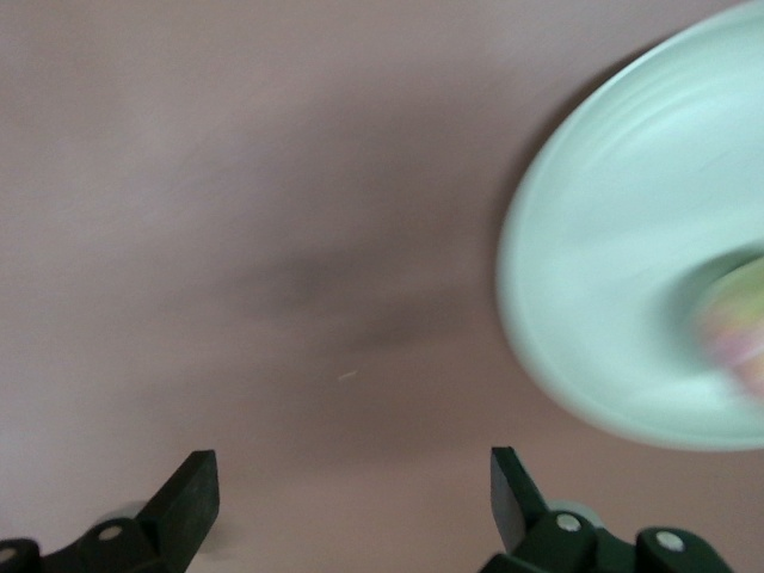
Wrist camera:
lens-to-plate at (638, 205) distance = 9.5 in
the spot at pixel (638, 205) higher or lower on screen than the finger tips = higher
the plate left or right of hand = right
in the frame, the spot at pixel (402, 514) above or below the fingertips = below
